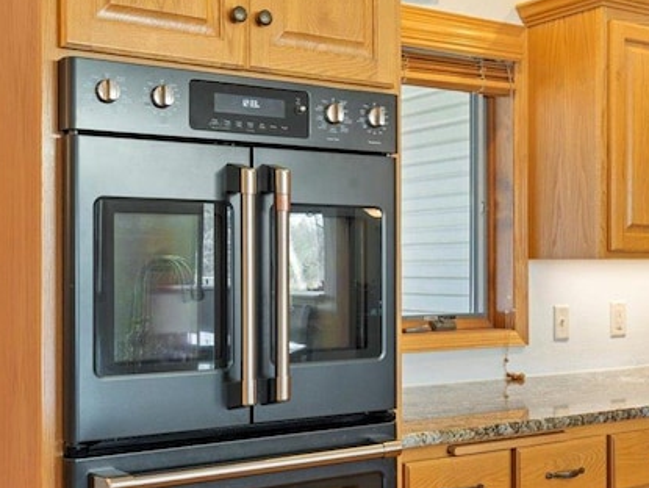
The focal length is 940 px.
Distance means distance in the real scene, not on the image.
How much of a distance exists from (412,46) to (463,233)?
65cm

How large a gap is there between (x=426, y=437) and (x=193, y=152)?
2.92ft

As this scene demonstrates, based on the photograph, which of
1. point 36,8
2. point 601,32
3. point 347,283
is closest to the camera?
point 36,8

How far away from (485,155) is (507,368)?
2.30ft

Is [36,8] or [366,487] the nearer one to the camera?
[36,8]

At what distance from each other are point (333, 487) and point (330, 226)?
52 cm

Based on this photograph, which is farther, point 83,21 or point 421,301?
point 421,301

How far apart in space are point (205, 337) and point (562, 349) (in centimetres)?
189

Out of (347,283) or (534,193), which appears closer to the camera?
(347,283)

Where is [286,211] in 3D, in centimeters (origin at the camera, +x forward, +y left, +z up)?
(175, 7, 6)

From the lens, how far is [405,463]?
2.12m

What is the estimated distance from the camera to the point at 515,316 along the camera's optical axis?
10.2ft

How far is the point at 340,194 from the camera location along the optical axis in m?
1.88

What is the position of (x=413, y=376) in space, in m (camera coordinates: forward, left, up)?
(2.90, -0.27, -0.41)

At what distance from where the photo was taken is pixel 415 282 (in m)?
3.07

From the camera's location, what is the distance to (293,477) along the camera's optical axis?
5.89ft

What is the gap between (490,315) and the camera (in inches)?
124

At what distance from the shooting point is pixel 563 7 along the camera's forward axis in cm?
304

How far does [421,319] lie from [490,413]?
0.56 meters

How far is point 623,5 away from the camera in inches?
120

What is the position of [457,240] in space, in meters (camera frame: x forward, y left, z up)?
(3.12, -0.43, 0.01)

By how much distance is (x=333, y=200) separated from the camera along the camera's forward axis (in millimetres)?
1876

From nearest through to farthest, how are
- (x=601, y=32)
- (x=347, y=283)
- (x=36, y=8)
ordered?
(x=36, y=8) < (x=347, y=283) < (x=601, y=32)
